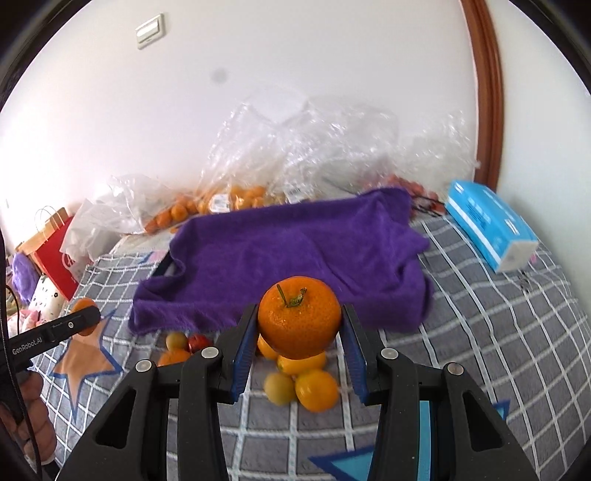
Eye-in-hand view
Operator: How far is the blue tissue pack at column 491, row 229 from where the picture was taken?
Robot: Roughly 0.215 m.
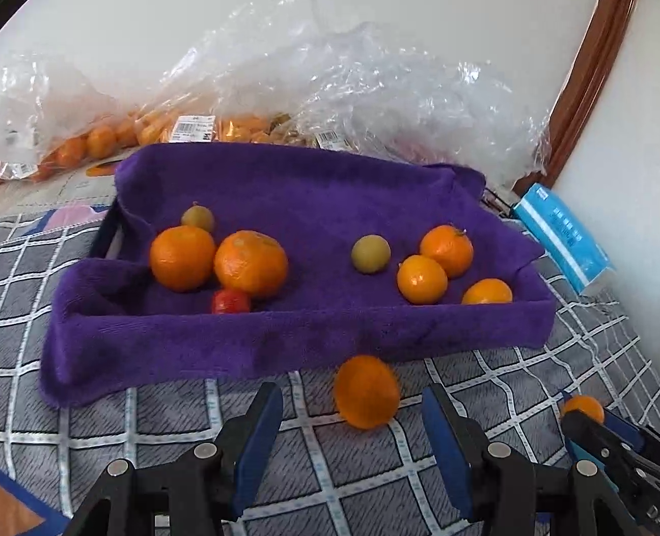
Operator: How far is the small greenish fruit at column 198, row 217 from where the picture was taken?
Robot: Roughly 0.193 m.
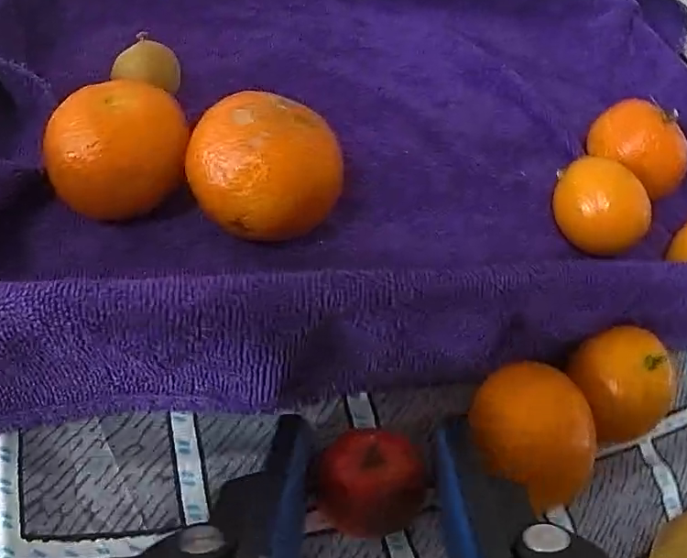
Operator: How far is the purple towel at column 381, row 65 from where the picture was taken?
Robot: Roughly 0.221 m.
